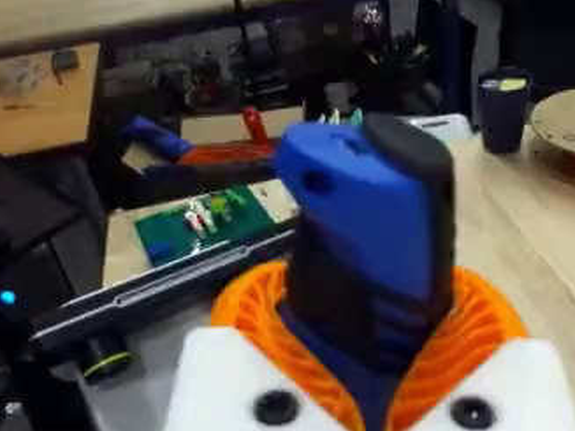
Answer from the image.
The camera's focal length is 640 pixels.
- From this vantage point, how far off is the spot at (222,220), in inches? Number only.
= 34.4
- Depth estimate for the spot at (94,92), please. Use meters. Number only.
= 1.591
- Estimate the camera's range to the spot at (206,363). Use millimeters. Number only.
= 156
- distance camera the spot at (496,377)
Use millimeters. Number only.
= 148
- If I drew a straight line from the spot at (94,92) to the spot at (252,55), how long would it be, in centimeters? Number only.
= 118.7
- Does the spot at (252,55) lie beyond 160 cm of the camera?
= Yes.
